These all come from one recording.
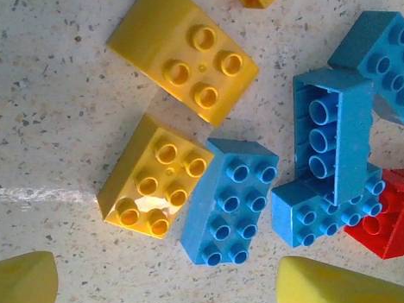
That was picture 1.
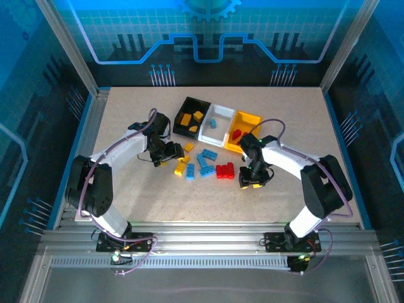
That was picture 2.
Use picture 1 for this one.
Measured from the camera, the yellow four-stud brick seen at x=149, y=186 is 14 cm away.
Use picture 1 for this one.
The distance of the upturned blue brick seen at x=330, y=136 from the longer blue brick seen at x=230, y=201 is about 6 cm.
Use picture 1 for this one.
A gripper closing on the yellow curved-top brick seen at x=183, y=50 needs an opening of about 3 cm.
